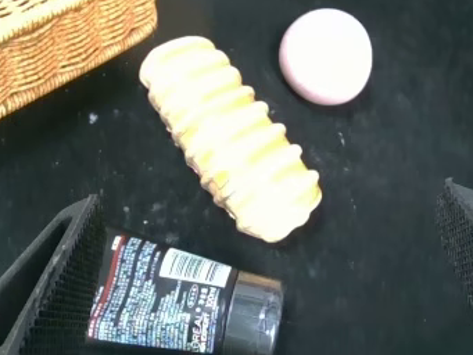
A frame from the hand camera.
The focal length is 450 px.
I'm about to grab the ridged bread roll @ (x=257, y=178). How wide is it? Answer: 6.1 centimetres
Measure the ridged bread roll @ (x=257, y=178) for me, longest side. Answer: I'd say 14.2 centimetres.
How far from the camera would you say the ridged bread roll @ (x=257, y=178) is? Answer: Around 26.5 centimetres.
